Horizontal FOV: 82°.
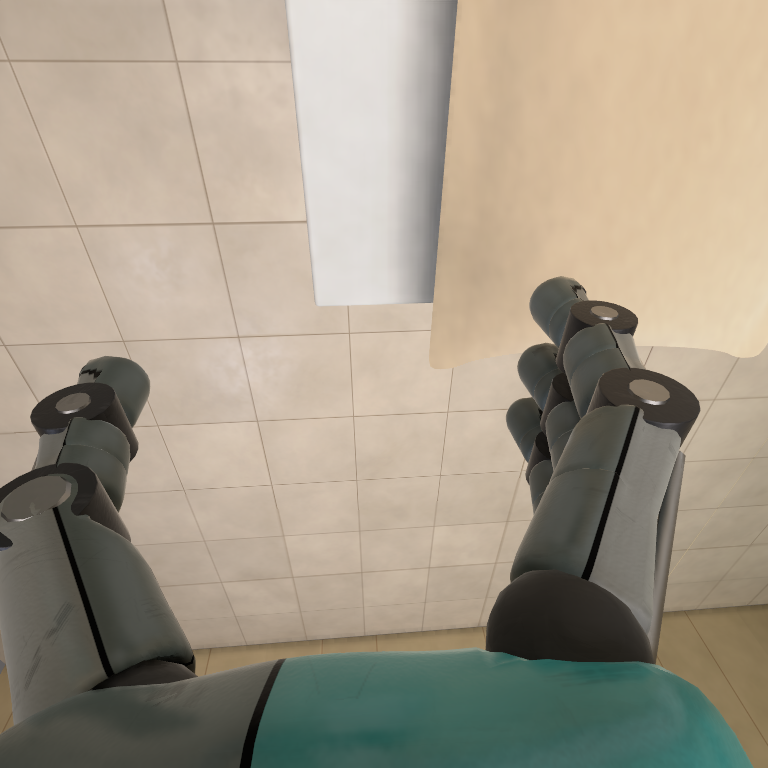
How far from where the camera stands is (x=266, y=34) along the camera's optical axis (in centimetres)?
81.0

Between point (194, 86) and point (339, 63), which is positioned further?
point (194, 86)

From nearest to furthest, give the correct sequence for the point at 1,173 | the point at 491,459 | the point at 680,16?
the point at 680,16 → the point at 1,173 → the point at 491,459

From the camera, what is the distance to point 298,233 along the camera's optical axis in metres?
1.029

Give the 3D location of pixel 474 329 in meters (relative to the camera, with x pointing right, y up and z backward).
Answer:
(0.038, 0.023, -0.186)

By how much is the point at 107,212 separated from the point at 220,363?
440mm

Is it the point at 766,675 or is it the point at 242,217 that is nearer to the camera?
the point at 242,217

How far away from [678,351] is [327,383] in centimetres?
106.4

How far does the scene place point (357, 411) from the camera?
1366 mm

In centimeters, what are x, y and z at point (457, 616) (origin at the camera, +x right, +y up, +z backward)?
(37.4, -118.2, -222.0)

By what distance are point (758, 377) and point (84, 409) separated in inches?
72.13

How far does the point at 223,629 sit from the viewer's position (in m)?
2.116

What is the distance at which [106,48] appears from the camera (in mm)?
805

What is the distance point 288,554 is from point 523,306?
71.91 inches

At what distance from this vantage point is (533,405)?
0.129 meters

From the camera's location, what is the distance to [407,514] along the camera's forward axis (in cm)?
169.4

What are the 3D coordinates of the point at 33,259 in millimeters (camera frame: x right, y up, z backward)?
(-817, 290, -1018)

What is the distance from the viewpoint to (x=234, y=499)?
1566 mm

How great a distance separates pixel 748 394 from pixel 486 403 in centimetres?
88.9

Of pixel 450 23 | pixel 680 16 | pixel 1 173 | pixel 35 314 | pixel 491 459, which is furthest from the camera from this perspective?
pixel 491 459

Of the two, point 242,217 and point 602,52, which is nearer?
point 602,52

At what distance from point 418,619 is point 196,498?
132.5 cm

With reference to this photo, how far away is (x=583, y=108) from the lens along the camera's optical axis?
134 millimetres
